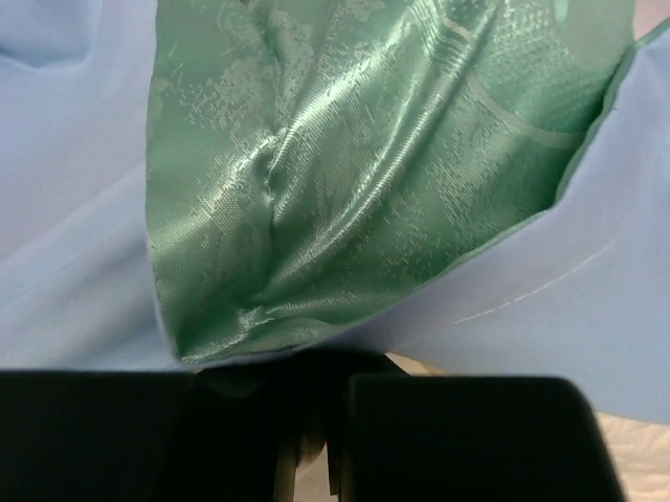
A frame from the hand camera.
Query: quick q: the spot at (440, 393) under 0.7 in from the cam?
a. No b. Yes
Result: a
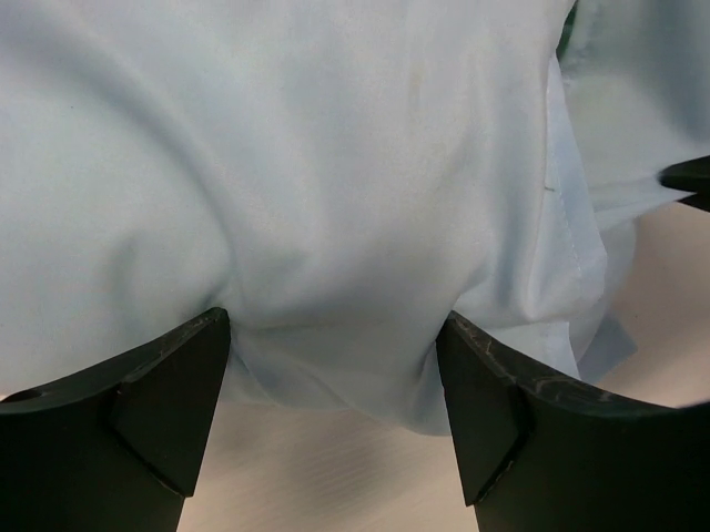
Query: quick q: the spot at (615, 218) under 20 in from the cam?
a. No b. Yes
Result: b
